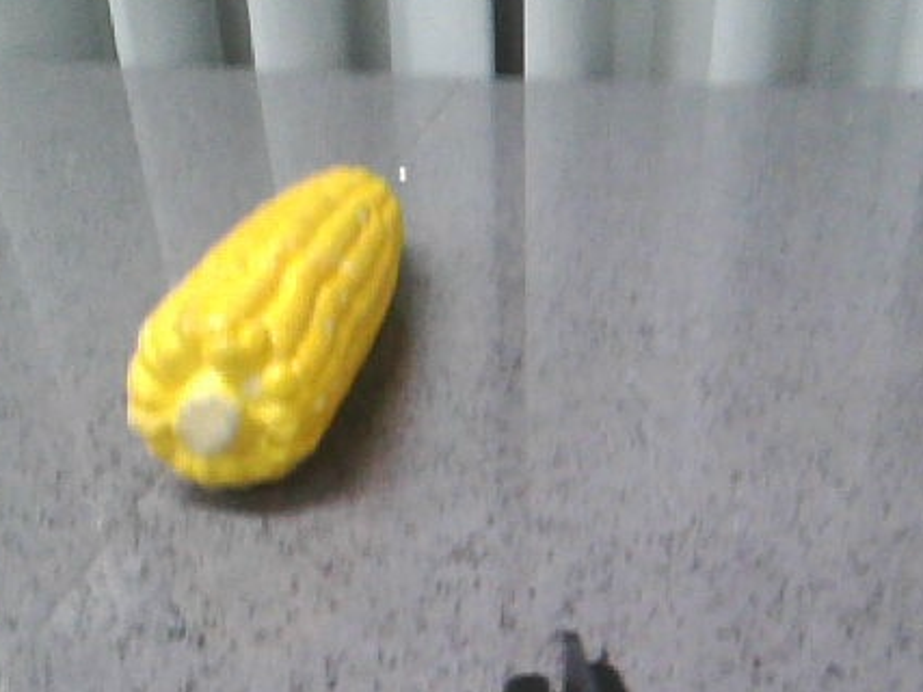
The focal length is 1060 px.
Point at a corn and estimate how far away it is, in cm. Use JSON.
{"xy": [249, 355], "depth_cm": 24.1}
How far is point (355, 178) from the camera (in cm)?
35.4
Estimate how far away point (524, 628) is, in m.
0.225
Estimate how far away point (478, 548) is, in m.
0.249
